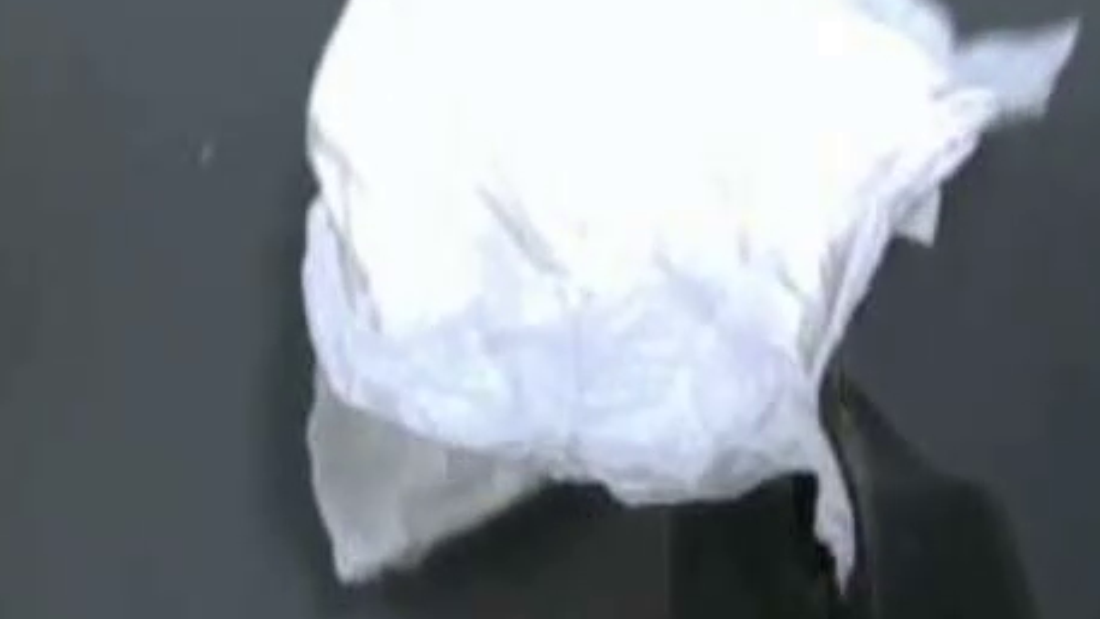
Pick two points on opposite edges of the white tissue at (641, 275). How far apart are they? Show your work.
Actual span ≈ 6.4 cm
Edges: (309, 142), (832, 351)
Span in the image = √((832 - 309)² + (351 - 142)²) = 563 px
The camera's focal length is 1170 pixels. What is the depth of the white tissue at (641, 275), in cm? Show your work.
Distance = focal length × actual span / span in the image = 1170 × 6.4 / 563 = 13.3 cm
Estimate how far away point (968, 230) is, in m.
0.156
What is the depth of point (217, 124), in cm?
15.2
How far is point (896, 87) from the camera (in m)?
0.144
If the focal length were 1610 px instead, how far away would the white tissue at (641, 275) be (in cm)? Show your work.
Distance = focal length × actual span / span in the image = 1610 × 6.4 / 563 = 18.3 cm
